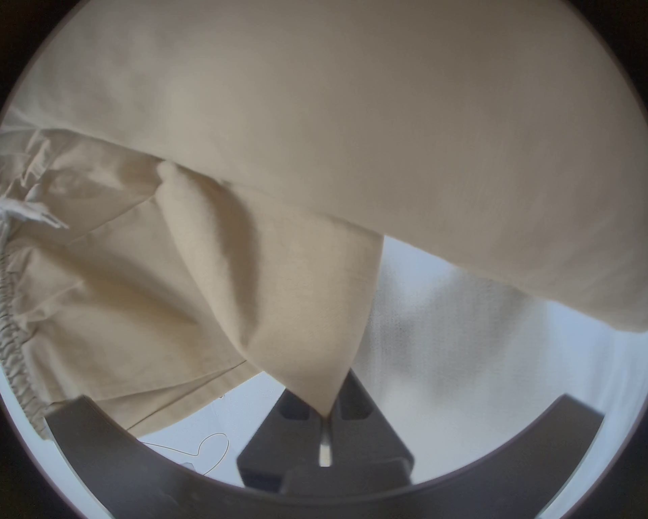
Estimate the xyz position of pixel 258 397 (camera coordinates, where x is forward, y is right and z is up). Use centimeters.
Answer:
(19.5, -9.1, -19.0)

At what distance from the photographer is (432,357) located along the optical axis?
83 millimetres

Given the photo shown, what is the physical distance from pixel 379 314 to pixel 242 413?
1.020 ft

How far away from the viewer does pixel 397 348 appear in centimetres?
9.8

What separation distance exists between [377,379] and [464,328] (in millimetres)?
64

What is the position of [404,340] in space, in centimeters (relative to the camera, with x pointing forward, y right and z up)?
(9.7, 5.0, -4.9)

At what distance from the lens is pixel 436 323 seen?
87 millimetres

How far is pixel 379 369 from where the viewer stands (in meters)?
0.102

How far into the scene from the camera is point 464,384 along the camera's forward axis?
67 millimetres

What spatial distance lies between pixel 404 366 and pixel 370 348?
2.5cm

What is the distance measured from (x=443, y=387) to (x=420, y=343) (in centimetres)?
3.0

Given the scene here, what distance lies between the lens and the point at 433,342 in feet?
0.279

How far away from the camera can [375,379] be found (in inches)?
3.98

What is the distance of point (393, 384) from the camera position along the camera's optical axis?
0.093 meters

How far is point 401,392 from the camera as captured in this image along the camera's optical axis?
8.9 centimetres

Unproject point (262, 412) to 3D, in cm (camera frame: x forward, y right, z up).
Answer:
(18.2, -8.2, -20.4)
